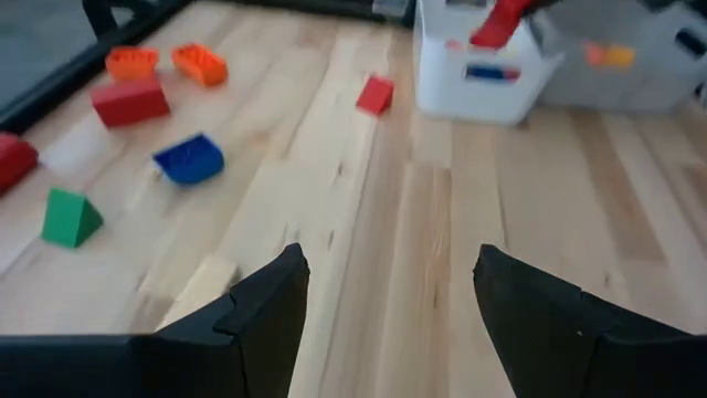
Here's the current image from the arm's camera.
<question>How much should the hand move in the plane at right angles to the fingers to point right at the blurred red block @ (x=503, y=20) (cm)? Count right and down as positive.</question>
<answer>12.7, -10.3</answer>
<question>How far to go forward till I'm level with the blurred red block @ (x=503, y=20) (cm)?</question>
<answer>27.7</answer>
